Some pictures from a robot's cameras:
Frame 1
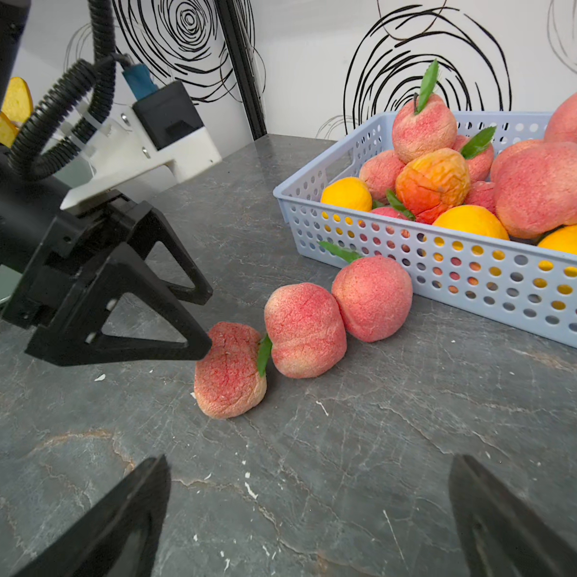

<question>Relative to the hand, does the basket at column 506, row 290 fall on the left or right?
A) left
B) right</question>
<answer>B)</answer>
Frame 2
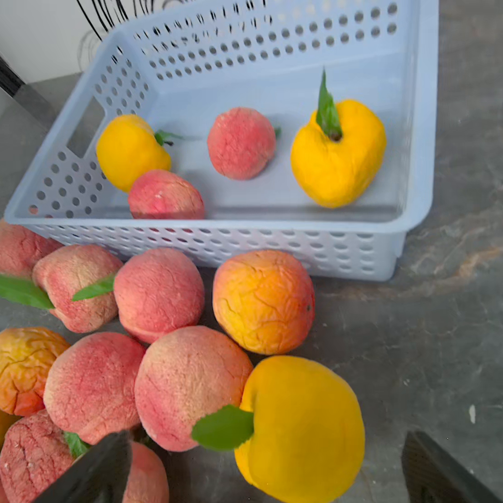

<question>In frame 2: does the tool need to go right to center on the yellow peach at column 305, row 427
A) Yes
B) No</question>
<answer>A)</answer>
